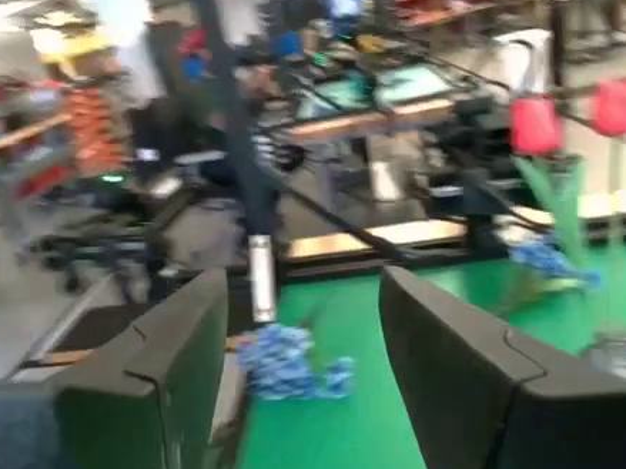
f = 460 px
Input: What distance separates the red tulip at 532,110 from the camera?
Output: ~0.560 m
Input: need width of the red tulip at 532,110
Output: ~0.059 m
